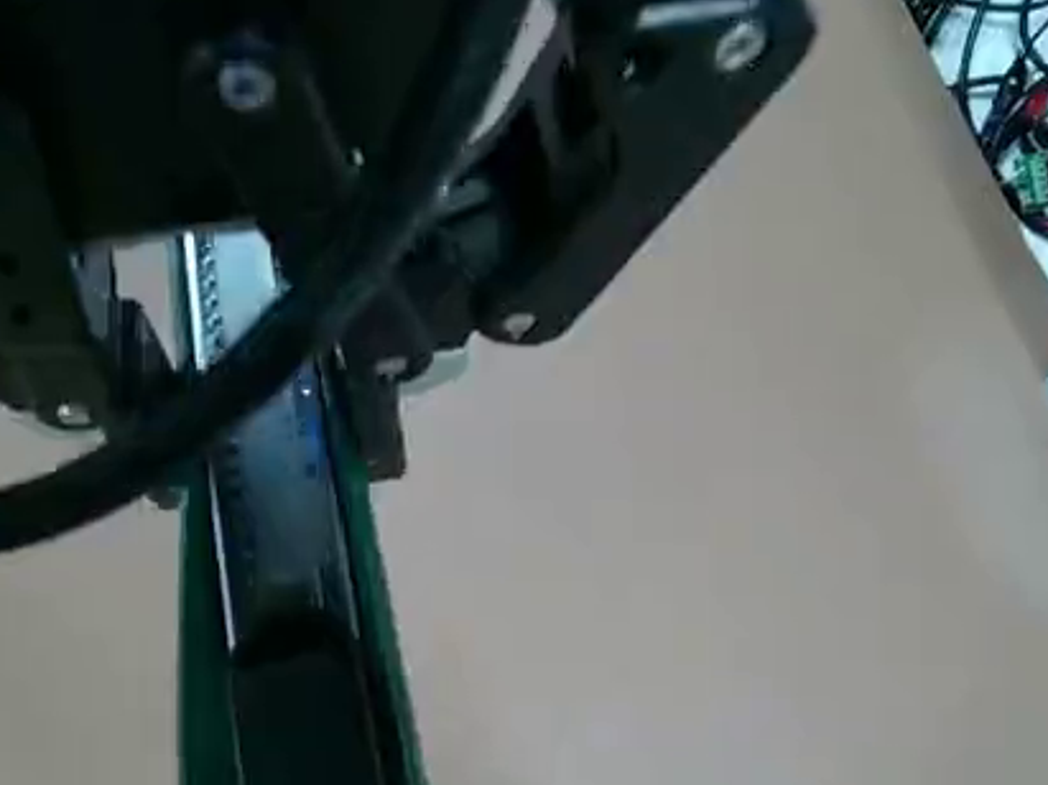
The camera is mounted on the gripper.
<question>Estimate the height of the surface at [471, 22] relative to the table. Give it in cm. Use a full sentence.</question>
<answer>The surface at [471, 22] is 44.6 centimetres above the table.</answer>
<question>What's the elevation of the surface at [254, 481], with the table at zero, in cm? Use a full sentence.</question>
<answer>The surface at [254, 481] is 37.9 centimetres above the table.</answer>
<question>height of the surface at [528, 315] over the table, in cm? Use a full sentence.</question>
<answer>Measured up from the table, the surface at [528, 315] is at 38.8 centimetres.</answer>
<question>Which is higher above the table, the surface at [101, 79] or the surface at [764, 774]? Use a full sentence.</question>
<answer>Of the surface at [101, 79] and the surface at [764, 774], the surface at [101, 79] is higher.</answer>
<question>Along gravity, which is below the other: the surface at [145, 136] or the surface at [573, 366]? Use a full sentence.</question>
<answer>Of the surface at [145, 136] and the surface at [573, 366], the surface at [573, 366] is lower.</answer>
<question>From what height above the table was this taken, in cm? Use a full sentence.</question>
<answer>The camera is 52.8 centimetres above the table.</answer>
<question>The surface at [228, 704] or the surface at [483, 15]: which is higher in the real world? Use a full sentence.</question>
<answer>The one that's higher is the surface at [483, 15].</answer>
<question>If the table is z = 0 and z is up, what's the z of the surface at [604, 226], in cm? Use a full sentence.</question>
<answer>The surface at [604, 226] is 40.9 centimetres above the table.</answer>
